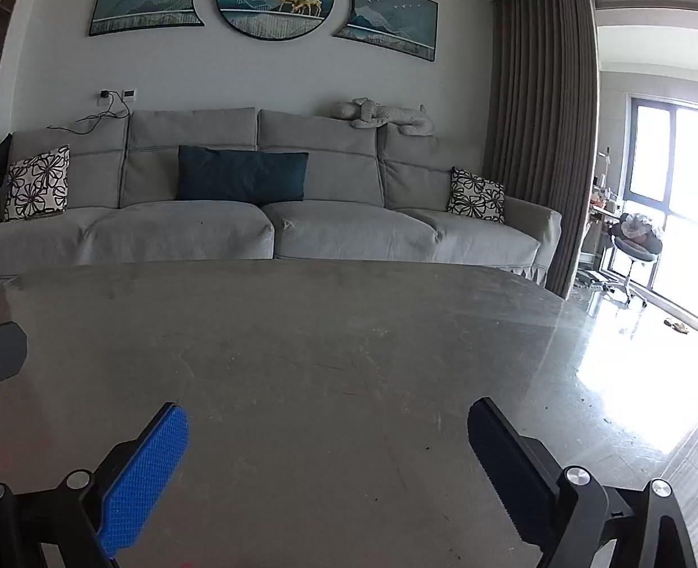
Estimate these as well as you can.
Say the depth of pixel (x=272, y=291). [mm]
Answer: about 583 mm
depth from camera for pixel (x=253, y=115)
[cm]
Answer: about 188.4 cm
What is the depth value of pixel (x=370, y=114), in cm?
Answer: about 205.5 cm
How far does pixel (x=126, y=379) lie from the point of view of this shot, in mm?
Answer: about 308 mm
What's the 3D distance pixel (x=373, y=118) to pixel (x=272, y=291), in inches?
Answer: about 72.9 in
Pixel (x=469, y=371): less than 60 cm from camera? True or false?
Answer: true
